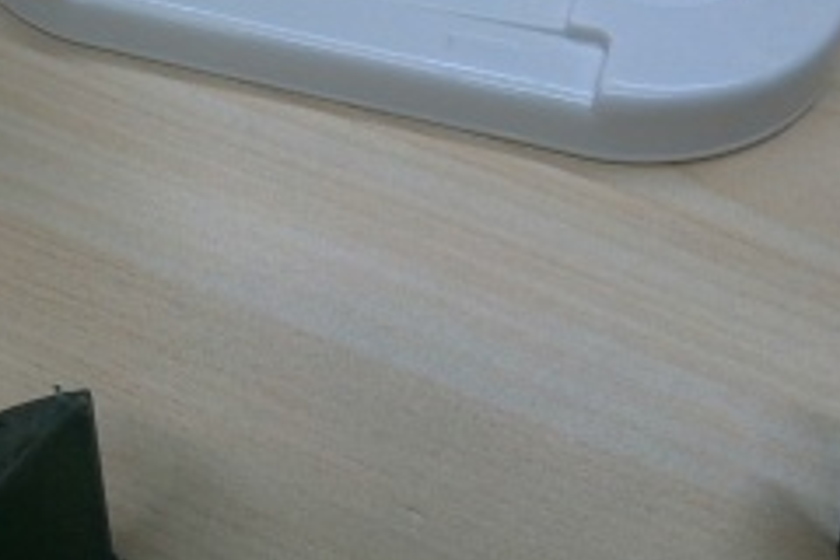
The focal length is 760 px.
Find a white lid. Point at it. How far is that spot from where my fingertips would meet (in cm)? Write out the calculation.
Where the fingertips would meet: pixel (464, 411), depth ≈ 11.2 cm
White lid: pixel (621, 54), depth ≈ 12.0 cm
Forward = object depth − fingertip depth = 12.0 − 11.2 = 0.8 cm
Right of the fingertips ≈ 2.5 cm
Down from the fingertips ≈ -5.6 cm
Straight-line distance = √(forward² + right² + down²) = √(0.8² + 2.5² + (-5.6)²) = 6.2 cm
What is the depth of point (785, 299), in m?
0.113
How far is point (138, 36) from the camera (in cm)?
13.3
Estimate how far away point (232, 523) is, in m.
0.099
